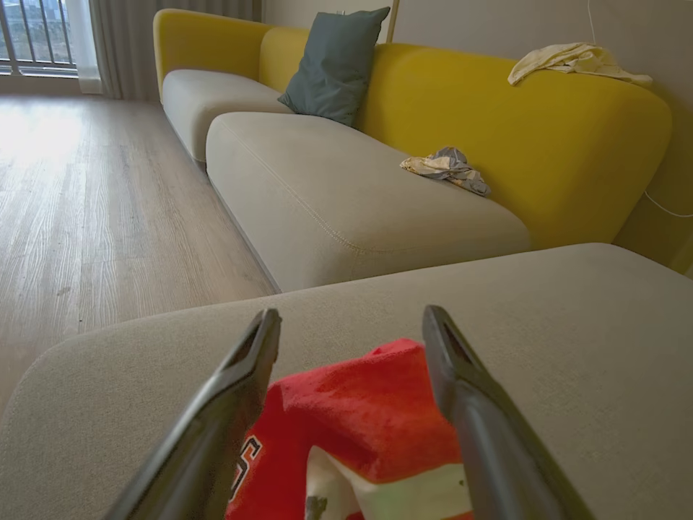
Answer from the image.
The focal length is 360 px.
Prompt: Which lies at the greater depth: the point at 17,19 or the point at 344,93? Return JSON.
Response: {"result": "point at 17,19"}

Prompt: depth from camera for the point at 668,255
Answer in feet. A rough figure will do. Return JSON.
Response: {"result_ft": 3}

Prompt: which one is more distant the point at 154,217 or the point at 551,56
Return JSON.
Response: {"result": "point at 154,217"}

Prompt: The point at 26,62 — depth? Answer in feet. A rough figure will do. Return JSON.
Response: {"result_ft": 8}

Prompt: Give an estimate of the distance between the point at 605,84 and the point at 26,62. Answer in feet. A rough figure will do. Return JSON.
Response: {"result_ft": 11}

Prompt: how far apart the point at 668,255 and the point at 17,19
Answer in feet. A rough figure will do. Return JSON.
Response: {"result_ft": 12}

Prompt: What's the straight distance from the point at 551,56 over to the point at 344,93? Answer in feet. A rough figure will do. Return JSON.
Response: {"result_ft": 2}

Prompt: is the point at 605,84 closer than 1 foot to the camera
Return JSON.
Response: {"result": false}

